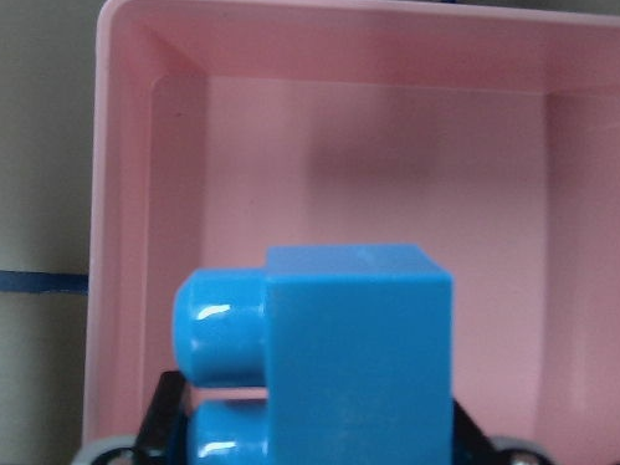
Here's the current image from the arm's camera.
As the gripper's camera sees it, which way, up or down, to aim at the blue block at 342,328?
Up.
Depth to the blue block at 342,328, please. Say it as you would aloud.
Five inches.
